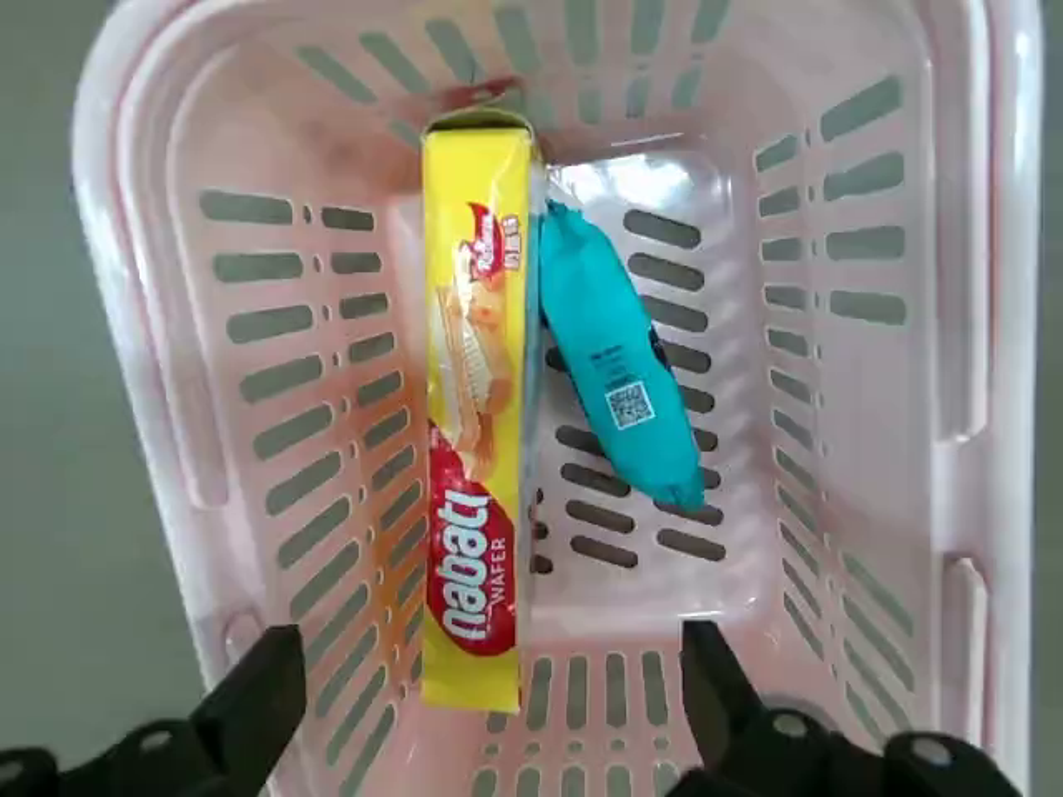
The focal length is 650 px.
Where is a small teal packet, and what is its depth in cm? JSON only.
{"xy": [610, 379], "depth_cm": 24.4}
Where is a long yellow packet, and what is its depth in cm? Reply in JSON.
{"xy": [474, 532], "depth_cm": 20.9}
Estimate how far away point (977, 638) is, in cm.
14.5
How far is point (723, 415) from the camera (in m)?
0.289
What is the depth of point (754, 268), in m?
0.262
